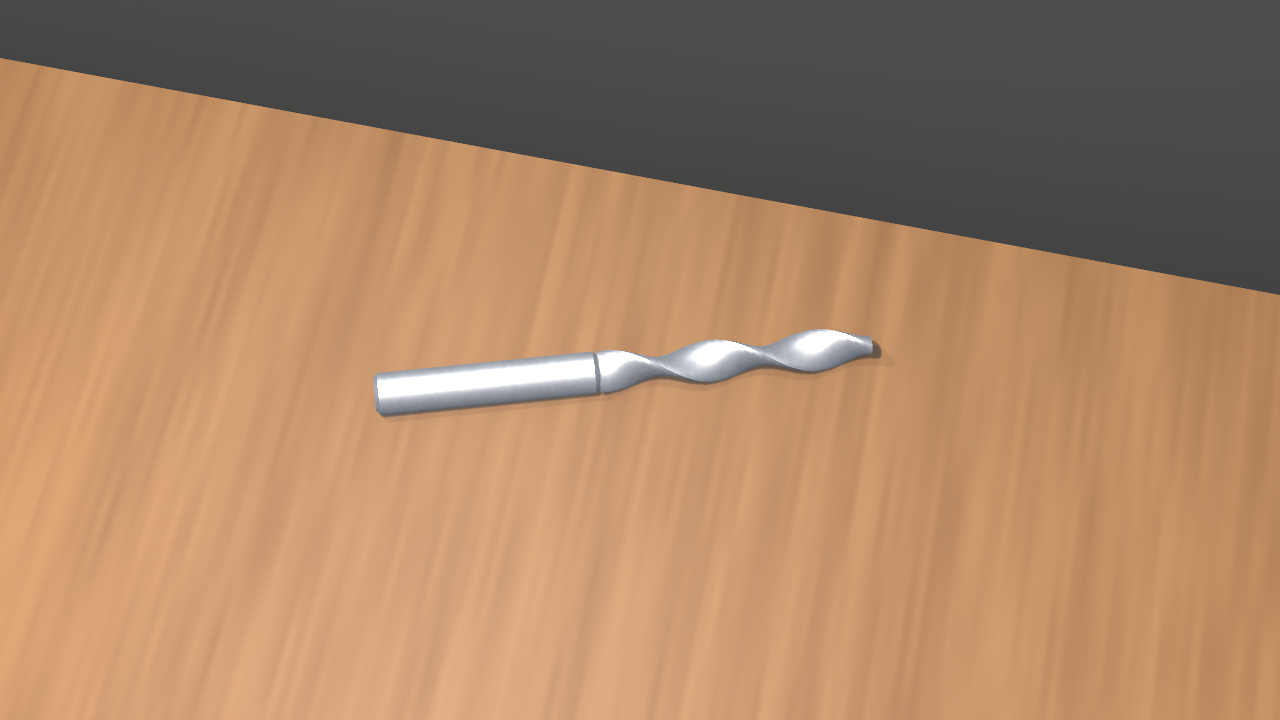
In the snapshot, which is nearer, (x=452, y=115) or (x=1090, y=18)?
(x=1090, y=18)

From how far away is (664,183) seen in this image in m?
0.563

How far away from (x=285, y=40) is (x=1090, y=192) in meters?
0.134

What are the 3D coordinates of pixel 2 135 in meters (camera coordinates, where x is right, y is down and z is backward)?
(-0.108, -0.038, -0.572)

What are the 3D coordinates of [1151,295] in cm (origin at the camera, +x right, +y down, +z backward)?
(8.2, -1.0, -54.7)

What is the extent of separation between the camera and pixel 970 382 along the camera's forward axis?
1.763ft

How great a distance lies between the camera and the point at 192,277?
0.553 metres

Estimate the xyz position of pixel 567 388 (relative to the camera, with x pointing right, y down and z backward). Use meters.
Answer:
(-0.011, 0.004, -0.533)

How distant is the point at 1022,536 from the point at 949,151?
0.210 feet

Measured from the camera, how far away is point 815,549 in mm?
519

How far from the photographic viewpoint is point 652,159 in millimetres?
560

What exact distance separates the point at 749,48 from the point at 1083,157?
5.5 cm

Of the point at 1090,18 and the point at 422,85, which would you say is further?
the point at 422,85

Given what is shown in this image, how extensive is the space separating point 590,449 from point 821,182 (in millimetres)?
61

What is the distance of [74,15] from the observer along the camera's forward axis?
569 mm

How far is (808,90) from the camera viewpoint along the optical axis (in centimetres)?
53.7

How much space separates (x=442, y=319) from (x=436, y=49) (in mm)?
44

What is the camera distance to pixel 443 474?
529 mm

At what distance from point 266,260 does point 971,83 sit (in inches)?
4.69

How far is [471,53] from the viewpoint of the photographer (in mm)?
550
